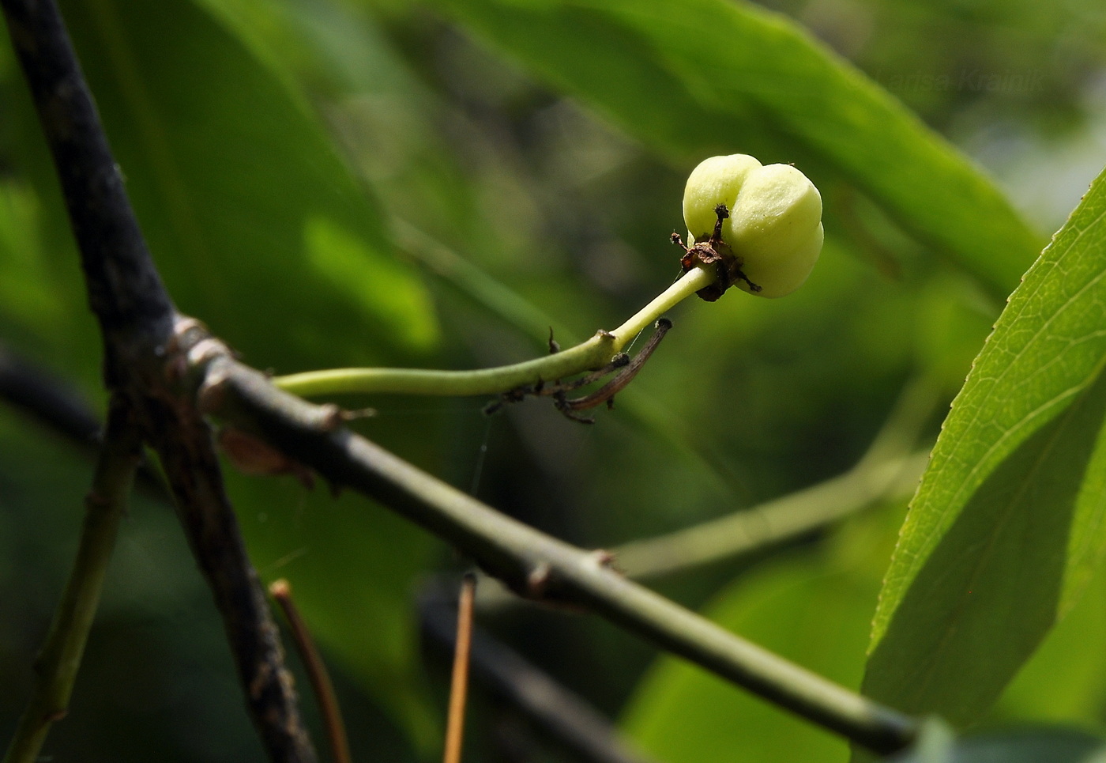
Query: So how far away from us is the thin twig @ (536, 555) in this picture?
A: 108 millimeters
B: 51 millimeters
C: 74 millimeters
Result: A
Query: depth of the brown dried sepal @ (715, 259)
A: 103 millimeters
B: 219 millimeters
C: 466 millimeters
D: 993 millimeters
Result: A
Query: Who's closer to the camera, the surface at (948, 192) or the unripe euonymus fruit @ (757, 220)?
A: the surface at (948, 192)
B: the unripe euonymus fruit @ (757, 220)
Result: B
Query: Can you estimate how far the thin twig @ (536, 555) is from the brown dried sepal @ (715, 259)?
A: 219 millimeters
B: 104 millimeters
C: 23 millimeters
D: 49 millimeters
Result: C
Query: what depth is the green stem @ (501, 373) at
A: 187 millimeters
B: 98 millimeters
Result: B
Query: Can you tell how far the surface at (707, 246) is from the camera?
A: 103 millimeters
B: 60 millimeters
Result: A
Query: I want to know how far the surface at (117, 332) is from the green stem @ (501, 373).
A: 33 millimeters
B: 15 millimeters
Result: A
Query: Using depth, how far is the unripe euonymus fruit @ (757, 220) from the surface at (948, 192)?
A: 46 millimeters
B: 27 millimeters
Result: A
